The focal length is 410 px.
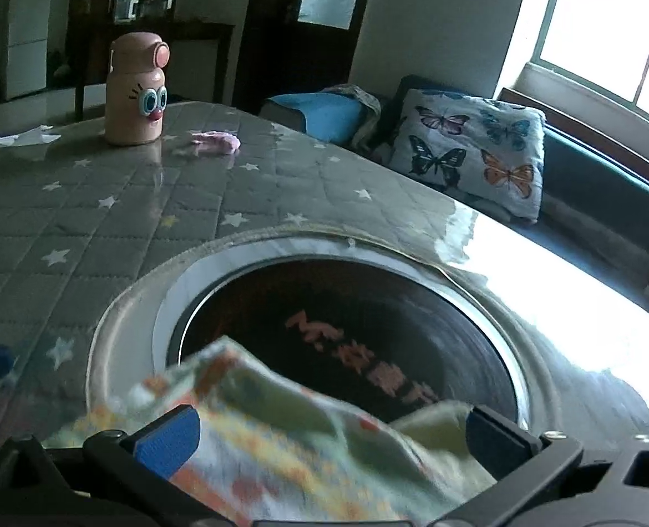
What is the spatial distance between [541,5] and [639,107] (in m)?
0.830

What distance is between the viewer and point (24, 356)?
7.84 inches

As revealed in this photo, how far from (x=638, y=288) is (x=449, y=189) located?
2.905 feet

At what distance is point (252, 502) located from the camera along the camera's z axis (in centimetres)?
14.8

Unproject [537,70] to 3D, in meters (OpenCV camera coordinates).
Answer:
(1.227, -1.170, 1.999)

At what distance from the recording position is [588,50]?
1.877m

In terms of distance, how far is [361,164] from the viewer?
582 millimetres

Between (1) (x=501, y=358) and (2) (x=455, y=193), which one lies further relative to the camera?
(2) (x=455, y=193)

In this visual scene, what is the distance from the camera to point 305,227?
391 millimetres

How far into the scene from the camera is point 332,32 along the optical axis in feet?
7.370

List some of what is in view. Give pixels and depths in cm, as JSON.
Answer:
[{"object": "crumpled tissue", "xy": [20, 139], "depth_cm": 47.1}]

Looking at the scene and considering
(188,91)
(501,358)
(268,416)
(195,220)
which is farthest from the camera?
(188,91)

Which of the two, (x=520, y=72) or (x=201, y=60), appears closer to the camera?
(x=520, y=72)

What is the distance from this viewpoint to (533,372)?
28.2 cm

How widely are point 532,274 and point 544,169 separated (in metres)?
1.401

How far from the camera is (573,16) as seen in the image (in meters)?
1.836

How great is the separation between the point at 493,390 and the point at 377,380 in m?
0.087

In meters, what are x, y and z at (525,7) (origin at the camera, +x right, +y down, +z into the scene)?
(0.941, -1.267, 1.531)
